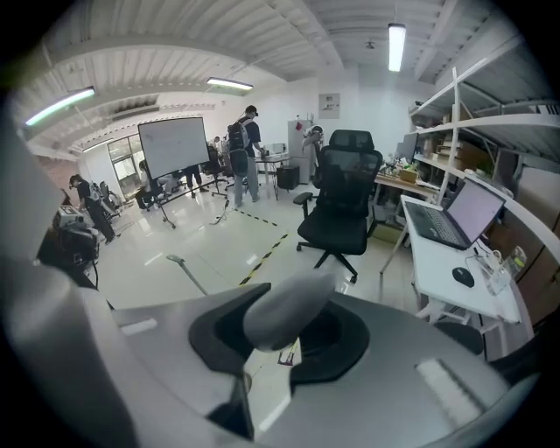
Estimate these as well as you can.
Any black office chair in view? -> yes
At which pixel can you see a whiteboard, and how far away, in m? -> 174,144, 1.70 metres
